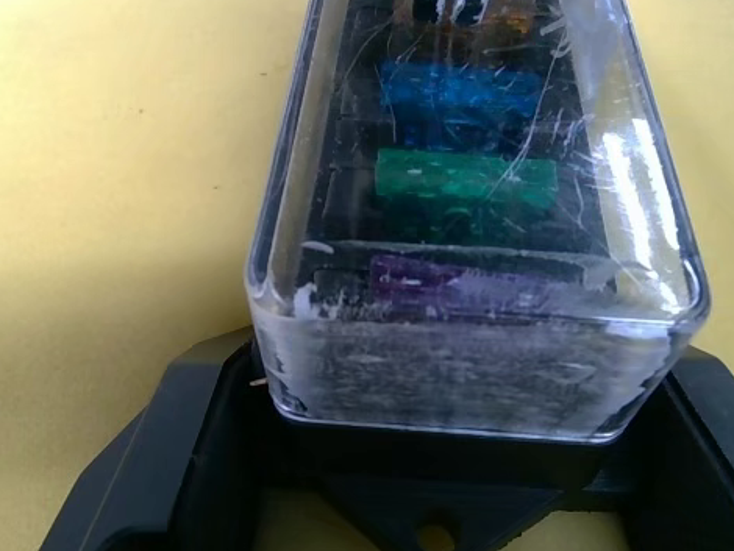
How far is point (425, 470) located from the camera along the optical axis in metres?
0.075

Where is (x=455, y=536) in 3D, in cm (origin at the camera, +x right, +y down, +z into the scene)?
(1.1, 3.2, 7.5)

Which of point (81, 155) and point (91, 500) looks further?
point (81, 155)

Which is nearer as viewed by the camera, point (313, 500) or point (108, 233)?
point (313, 500)

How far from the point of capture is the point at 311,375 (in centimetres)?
6.4

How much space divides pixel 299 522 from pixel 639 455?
0.145 ft

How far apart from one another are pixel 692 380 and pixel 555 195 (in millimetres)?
28

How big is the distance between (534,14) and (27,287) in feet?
0.312

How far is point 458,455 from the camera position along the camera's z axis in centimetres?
7.2

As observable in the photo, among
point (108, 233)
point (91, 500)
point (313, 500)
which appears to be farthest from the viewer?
point (108, 233)

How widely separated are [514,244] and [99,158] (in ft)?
0.326

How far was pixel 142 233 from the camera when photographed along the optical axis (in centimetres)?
11.5

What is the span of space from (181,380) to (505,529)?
0.043 m

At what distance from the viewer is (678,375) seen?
0.072 metres

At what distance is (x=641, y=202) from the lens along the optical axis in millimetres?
67

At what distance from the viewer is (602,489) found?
0.076 metres

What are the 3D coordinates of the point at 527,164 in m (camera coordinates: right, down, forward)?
(0.018, -0.013, 0.070)

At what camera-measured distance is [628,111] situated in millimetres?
76

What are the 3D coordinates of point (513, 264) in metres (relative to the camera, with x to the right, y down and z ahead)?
(0.014, -0.001, 0.061)

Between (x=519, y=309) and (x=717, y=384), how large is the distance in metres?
0.031

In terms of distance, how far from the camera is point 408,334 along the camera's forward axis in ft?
0.193

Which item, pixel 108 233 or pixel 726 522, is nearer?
pixel 726 522

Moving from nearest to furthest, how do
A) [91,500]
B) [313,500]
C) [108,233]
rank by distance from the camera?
[91,500]
[313,500]
[108,233]
